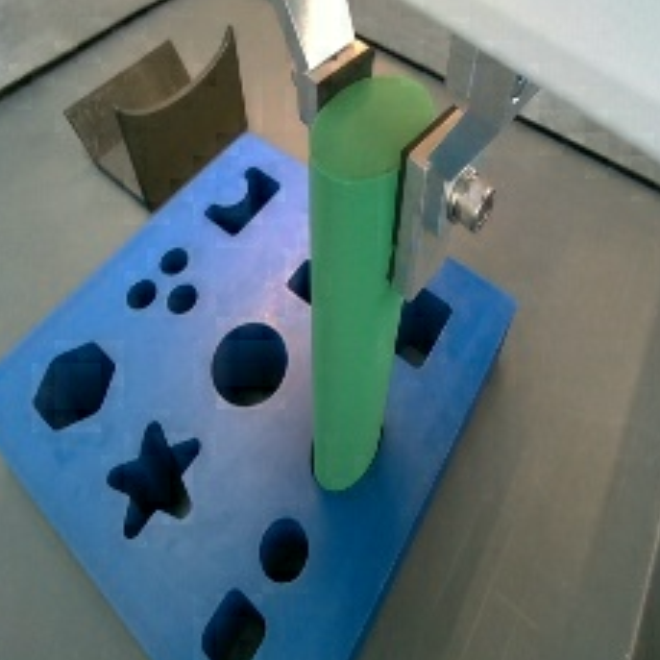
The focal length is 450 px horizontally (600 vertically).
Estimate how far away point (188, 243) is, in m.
0.302
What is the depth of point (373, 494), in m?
0.222
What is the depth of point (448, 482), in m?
0.276
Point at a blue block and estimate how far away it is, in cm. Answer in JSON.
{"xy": [159, 422], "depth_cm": 24.0}
